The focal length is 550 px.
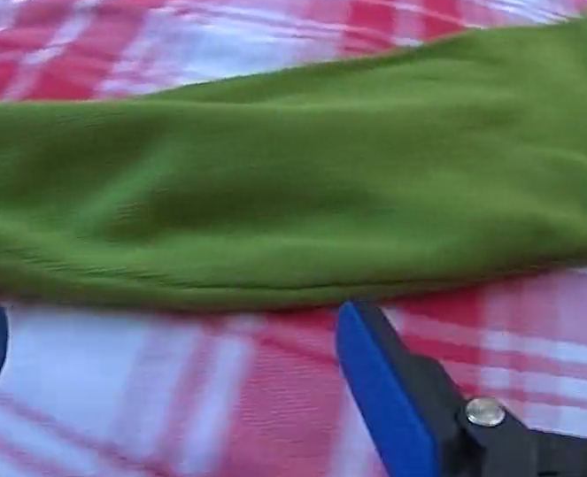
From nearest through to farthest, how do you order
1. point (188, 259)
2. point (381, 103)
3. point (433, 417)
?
point (433, 417) < point (188, 259) < point (381, 103)

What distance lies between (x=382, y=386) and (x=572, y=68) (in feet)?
0.812

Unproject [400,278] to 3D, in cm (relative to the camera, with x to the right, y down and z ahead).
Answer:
(3.4, 1.3, 16.7)

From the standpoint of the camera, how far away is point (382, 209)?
0.179 m

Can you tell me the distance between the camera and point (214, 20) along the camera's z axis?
256 mm

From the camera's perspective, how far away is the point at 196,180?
17.1cm

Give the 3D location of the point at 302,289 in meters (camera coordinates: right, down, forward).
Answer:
(0.003, 0.015, 0.160)

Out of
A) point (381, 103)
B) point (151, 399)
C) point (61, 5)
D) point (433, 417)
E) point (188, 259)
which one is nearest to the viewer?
point (433, 417)

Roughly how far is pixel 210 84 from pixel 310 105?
0.150 feet

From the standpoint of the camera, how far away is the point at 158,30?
0.801ft

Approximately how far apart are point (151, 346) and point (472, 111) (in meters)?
0.161

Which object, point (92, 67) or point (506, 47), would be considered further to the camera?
point (506, 47)

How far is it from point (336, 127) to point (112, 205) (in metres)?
0.085

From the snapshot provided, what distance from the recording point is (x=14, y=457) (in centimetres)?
11.9

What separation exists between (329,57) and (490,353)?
6.02 inches

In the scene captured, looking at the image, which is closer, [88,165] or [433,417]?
[433,417]

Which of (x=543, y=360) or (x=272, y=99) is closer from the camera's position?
(x=543, y=360)

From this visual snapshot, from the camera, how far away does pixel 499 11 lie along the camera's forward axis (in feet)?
0.998

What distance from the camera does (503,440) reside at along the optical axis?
7.6cm

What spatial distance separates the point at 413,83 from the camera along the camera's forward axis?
0.233 meters

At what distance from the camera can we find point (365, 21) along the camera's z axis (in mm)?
271

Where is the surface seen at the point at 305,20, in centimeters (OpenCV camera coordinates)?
(0.9, -11.1, 26.5)

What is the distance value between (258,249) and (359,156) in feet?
0.173
